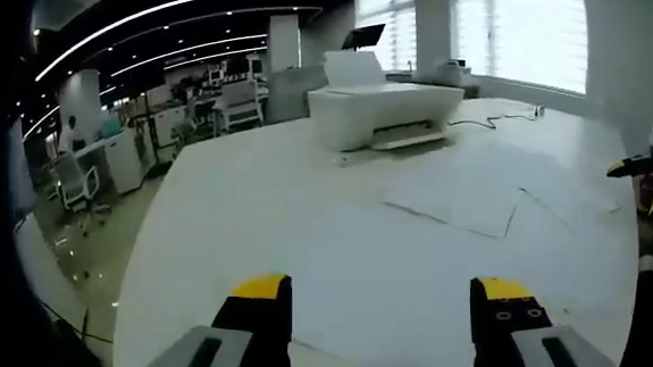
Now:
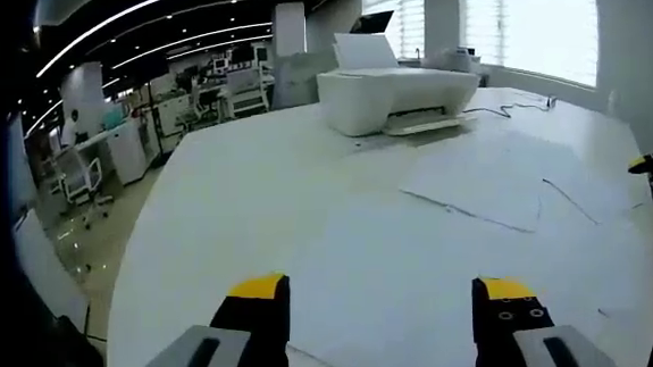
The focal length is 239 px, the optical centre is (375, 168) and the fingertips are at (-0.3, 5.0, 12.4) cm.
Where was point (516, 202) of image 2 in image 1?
[490, 210]
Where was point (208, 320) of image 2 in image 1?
[209, 321]
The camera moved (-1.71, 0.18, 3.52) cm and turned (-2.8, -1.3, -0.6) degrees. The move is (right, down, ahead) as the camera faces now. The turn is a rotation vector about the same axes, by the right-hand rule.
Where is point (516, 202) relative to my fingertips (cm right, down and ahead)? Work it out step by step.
In image 1: (490, 210)
Lens distortion: too large to triangulate
Depth ~ 29.7 cm
Right of the camera ~ 20.1 cm
Down from the camera ~ 4.9 cm
From the fingertips = (right, down, depth) - fingertips = (20.1, 4.9, 29.7) - (-0.3, 5.0, 12.4) = (20.4, -0.1, 17.3) cm
Between the fingers? no
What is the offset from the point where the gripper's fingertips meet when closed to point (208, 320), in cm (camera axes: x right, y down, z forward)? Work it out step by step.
In image 1: (209, 321)
Lens distortion: too large to triangulate
Depth ~ 13.8 cm
Right of the camera ~ -14.8 cm
Down from the camera ~ 13.4 cm
From the fingertips = (right, down, depth) - fingertips = (-14.8, 13.4, 13.8) - (-0.3, 5.0, 12.4) = (-14.5, 8.4, 1.4) cm
Between the fingers? no
